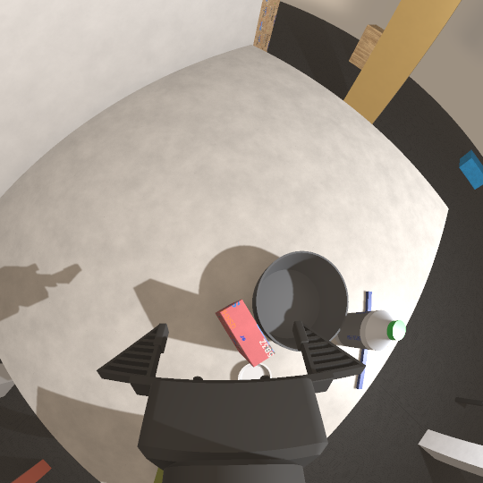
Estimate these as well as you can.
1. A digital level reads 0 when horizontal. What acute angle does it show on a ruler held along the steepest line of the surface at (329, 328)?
85°.
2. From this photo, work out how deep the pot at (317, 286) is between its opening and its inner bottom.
3.0 inches.
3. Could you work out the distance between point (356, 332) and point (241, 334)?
8.1 inches.
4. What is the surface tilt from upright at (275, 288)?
90°.
